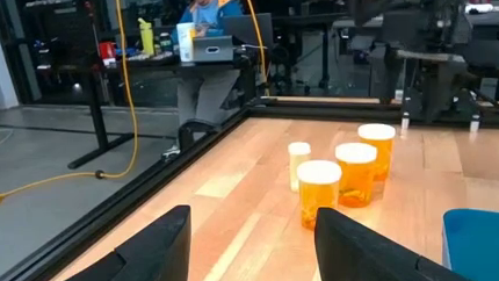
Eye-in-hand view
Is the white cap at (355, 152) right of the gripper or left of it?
Right

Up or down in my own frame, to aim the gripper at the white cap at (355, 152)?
Down

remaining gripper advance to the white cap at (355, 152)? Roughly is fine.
12 in

